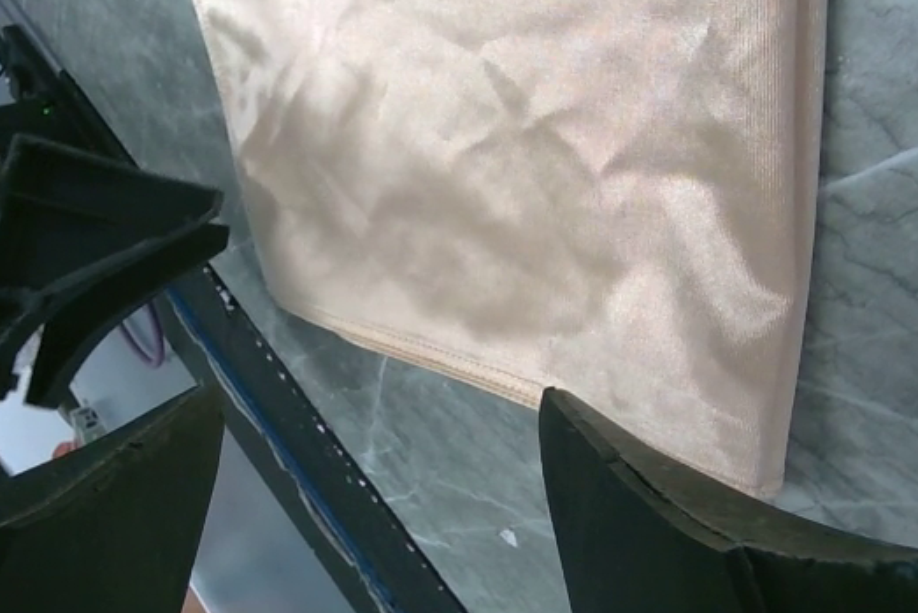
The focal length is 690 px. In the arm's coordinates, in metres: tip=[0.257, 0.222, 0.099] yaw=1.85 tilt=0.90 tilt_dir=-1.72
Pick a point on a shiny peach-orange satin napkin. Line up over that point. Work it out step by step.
Shiny peach-orange satin napkin: pixel (525, 122)
Where the gripper would land: (601, 286)
Error right in the picture ≈ -0.032 m
Error up in the picture ≈ 0.039 m
Picture right, in the arm's axes = (cos(yaw), sin(yaw)) = (cos(1.85), sin(1.85)) = (-0.276, 0.961)
Picture up, in the arm's axes = (-sin(yaw), cos(yaw)) = (-0.961, -0.276)
Move = error right × picture right + error up × picture up = -0.032 × (-0.276, 0.961) + 0.039 × (-0.961, -0.276) = (-0.029, -0.042) m
Target = tip + move = (0.257, 0.222) + (-0.029, -0.042) = (0.228, 0.180) m
Length of the move = √((-0.029)² + (-0.042)²) = 0.051 m
Already lined up (within 0.02 m)? 0.051 ≥ 0.02, so no
